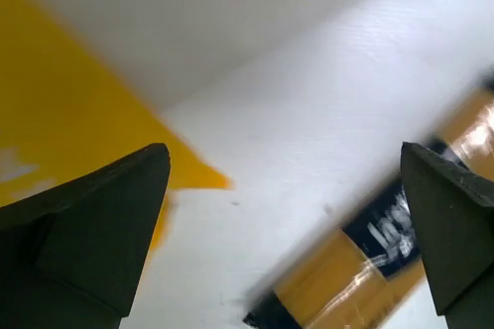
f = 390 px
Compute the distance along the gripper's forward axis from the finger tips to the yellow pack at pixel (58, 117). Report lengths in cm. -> ~2.7 centimetres
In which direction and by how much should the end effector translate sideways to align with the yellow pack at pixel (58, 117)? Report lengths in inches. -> 4.1 inches left
